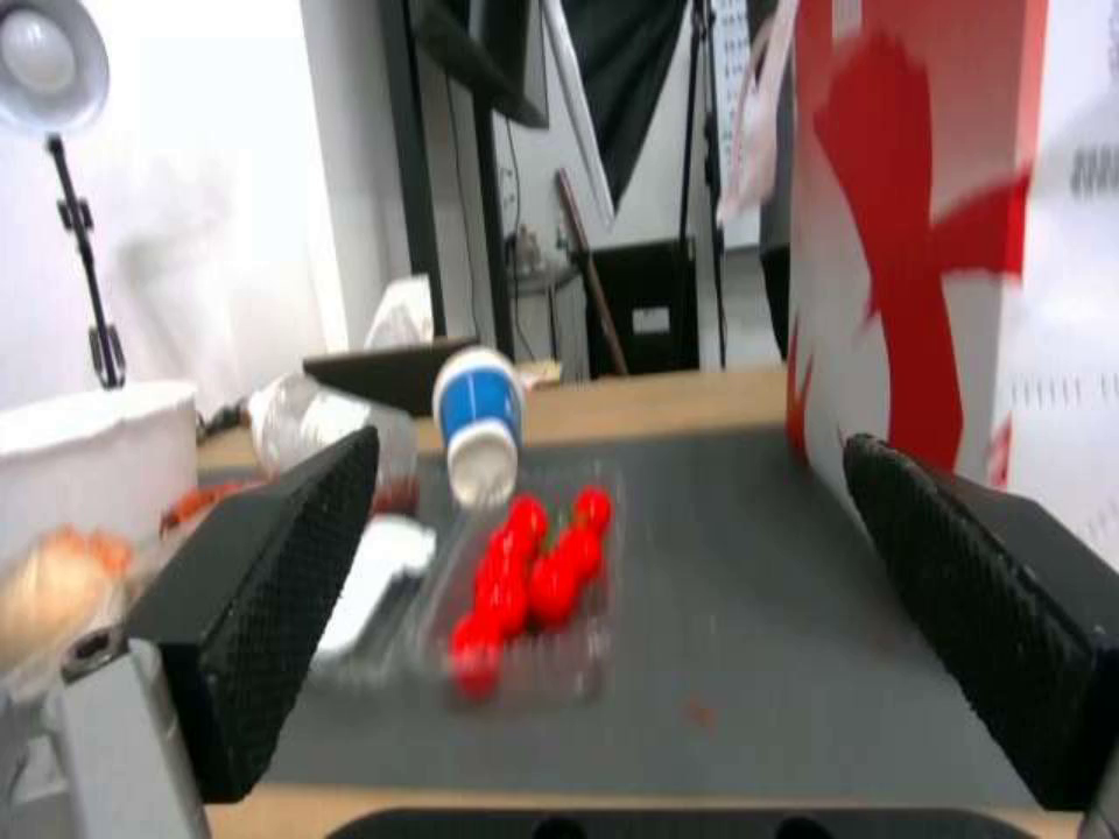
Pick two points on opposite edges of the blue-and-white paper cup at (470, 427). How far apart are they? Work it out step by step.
Physical size ≈ 7.6 cm
Edges: (438, 427), (521, 427)
Apparent size = 521 - 438 = 83 px
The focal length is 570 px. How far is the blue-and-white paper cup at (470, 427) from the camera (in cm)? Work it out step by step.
Depth = focal length × physical size / apparent size = 570 × 7.6 / 83 = 52.2 cm
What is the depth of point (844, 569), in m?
0.332
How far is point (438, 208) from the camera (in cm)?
106.3
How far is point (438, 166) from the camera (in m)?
1.081
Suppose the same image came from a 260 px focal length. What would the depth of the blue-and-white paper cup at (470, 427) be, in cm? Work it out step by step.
Depth = focal length × physical size / apparent size = 260 × 7.6 / 83 = 23.8 cm
